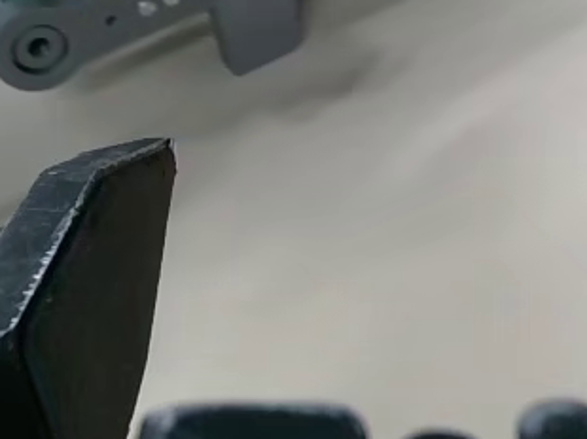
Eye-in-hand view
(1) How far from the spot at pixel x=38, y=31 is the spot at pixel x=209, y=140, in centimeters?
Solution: roughly 9.2 centimetres
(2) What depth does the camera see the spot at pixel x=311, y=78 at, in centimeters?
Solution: roughly 38.2 centimetres
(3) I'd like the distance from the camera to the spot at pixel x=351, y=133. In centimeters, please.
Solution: roughly 35.2 centimetres
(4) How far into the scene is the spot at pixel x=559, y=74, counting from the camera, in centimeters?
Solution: roughly 35.3 centimetres
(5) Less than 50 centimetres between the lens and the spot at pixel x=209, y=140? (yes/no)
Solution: yes
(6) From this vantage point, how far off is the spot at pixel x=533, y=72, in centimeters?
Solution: roughly 35.8 centimetres
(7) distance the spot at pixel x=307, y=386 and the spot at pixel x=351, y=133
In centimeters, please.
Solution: roughly 13.2 centimetres
